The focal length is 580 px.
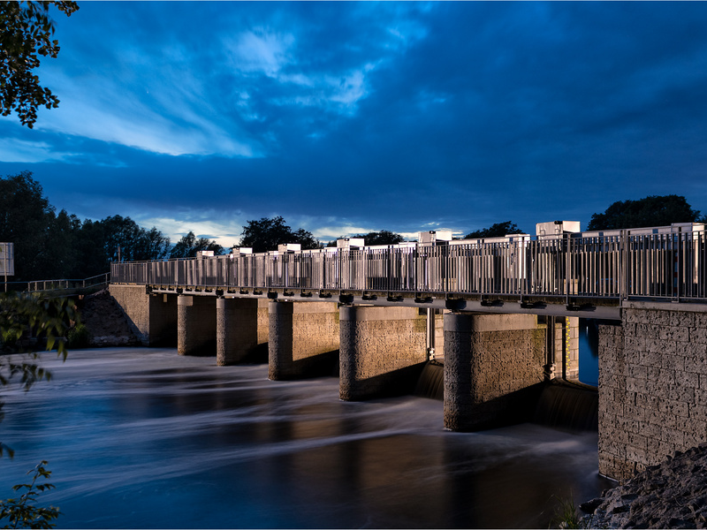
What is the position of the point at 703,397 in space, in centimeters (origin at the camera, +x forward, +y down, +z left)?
(998, 231, -608)

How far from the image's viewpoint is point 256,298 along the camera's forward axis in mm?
31716

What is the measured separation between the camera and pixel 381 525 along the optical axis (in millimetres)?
11592

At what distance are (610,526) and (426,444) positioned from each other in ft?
28.7

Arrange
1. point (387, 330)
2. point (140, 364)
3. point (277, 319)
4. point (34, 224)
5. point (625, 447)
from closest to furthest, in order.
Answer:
point (625, 447) → point (387, 330) → point (277, 319) → point (140, 364) → point (34, 224)

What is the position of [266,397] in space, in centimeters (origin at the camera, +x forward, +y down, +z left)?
(2422, 547, 360)

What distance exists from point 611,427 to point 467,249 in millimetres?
6864

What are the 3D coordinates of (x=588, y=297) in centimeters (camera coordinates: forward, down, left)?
(1280, 72, -521)

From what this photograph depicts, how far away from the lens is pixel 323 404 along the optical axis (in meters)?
22.4

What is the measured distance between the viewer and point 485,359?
56.3ft

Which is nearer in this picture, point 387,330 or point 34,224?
point 387,330

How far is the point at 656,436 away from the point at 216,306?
92.5ft

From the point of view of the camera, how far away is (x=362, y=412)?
20779 millimetres

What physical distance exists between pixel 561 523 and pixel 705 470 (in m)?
2.51

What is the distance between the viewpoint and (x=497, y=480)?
13.8 m

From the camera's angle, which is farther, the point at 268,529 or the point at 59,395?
the point at 59,395

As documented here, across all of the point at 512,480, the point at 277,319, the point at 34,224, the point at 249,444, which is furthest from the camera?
the point at 34,224

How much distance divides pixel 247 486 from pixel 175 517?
208 cm

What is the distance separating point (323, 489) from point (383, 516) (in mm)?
2114

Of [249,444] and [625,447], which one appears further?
[249,444]

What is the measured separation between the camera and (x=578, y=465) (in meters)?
14.4

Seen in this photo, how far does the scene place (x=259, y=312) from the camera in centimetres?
3427

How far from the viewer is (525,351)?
1820cm
